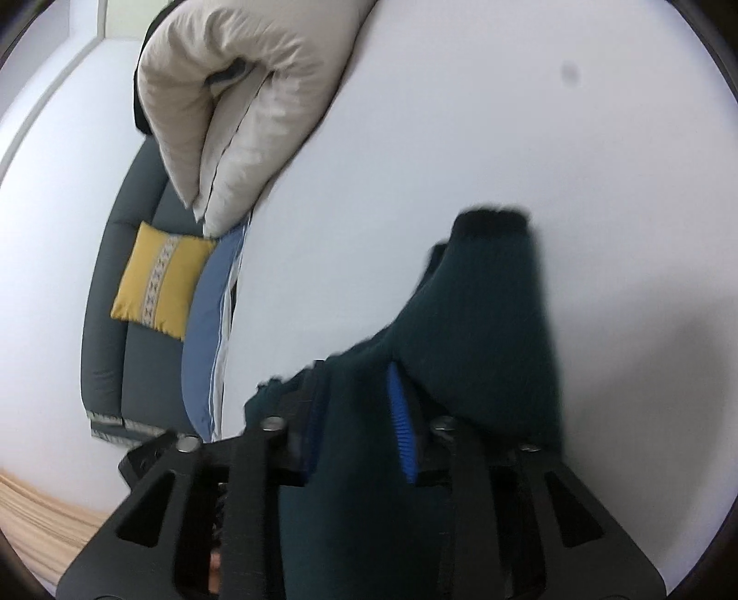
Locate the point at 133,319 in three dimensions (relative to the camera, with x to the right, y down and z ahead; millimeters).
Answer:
(-896, 69, 846)

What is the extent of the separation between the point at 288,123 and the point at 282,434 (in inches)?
12.93

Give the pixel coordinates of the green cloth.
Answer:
(489, 314)

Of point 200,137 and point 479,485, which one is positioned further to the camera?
point 200,137

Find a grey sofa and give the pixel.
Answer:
(106,300)

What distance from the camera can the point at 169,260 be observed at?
3.114 ft

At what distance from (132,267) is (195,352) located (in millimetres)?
571

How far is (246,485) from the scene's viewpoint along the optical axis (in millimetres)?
48

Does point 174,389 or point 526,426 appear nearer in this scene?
point 526,426

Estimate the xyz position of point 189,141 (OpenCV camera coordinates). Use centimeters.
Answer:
(-30.8, -28.2, 37.9)

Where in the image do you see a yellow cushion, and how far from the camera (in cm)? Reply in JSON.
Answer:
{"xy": [162, 277], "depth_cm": 91.2}

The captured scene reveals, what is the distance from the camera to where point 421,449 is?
6.3 cm

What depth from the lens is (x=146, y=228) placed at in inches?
39.07

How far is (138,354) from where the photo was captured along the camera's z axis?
0.929m

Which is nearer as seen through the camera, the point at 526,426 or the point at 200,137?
the point at 526,426

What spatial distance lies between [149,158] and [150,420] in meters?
1.286

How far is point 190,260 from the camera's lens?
3.246 ft

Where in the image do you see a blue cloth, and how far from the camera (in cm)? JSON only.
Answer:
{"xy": [208, 323], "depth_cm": 69.5}

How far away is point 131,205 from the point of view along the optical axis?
0.995m

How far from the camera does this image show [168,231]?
3.464ft

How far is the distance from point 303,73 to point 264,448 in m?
0.347
